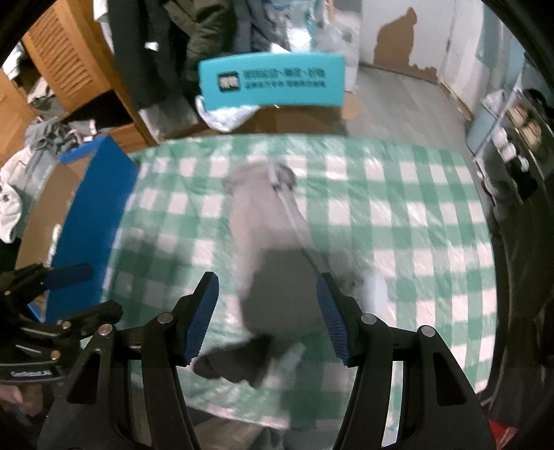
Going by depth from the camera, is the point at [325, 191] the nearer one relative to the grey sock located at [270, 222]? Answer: No.
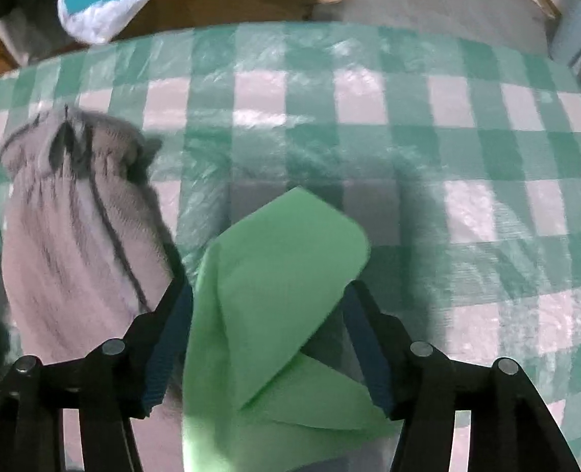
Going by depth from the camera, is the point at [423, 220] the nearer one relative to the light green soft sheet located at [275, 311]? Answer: No.
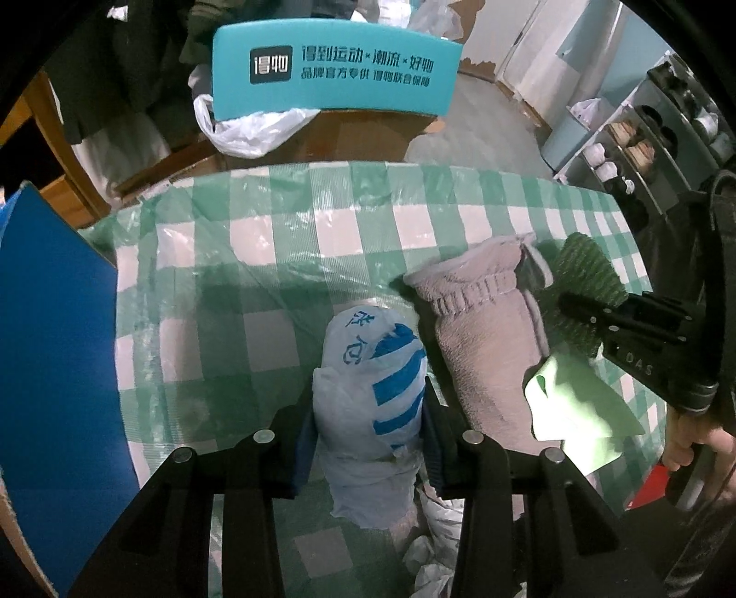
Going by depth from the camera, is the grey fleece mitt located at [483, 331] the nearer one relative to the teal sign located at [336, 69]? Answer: Yes.
